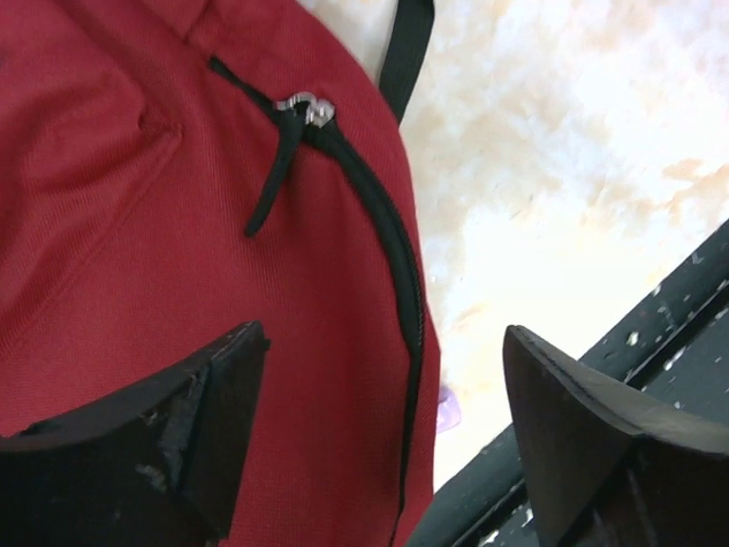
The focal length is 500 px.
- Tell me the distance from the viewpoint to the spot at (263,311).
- About 18.7 cm.
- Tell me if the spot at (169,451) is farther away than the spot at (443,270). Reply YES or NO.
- NO.
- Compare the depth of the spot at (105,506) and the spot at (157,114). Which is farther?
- The spot at (157,114).
